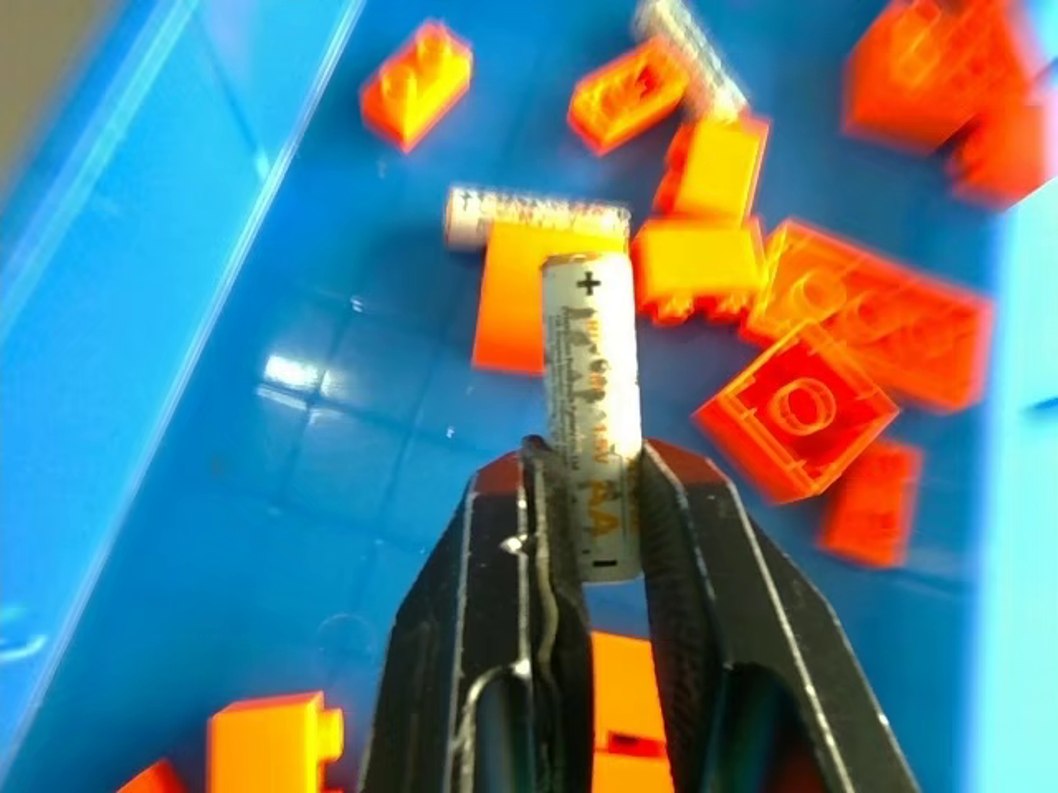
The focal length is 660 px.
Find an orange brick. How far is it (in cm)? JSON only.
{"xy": [414, 90], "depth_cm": 17.4}
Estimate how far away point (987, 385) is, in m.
0.174
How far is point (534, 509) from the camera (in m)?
0.078
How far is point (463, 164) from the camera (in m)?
0.183
